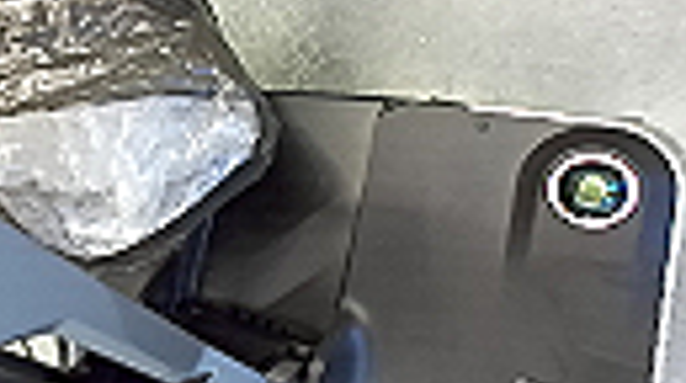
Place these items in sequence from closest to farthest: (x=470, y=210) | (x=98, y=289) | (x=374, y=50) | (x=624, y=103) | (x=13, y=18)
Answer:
(x=98, y=289), (x=13, y=18), (x=470, y=210), (x=624, y=103), (x=374, y=50)

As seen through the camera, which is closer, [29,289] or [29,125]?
[29,289]

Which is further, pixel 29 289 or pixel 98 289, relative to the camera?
pixel 98 289

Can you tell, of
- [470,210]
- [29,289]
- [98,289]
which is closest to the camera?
[29,289]

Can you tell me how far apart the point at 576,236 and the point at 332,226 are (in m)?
0.213

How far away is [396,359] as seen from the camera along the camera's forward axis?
1.330 ft

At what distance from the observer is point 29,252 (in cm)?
18.2

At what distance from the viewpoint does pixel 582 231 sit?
14.43 inches

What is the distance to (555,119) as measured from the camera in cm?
38.5

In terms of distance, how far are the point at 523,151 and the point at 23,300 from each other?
1.134 feet

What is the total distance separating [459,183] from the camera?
0.404 metres

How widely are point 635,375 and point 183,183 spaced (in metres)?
0.343

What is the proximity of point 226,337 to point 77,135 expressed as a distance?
9.52 inches

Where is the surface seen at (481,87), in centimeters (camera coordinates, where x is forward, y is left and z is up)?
(66.3, -18.6, 14.1)

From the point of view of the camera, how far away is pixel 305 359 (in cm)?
42.2

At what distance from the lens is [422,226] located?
41.2 centimetres

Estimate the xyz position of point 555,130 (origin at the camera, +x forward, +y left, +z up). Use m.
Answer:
(0.381, -0.162, 0.047)

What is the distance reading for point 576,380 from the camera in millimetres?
362

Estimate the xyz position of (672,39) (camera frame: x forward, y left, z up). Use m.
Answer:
(0.579, -0.378, 0.176)

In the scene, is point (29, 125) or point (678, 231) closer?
point (29, 125)

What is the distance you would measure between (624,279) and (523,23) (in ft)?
1.324

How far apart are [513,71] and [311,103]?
29.0 centimetres

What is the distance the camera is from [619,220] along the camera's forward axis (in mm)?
357
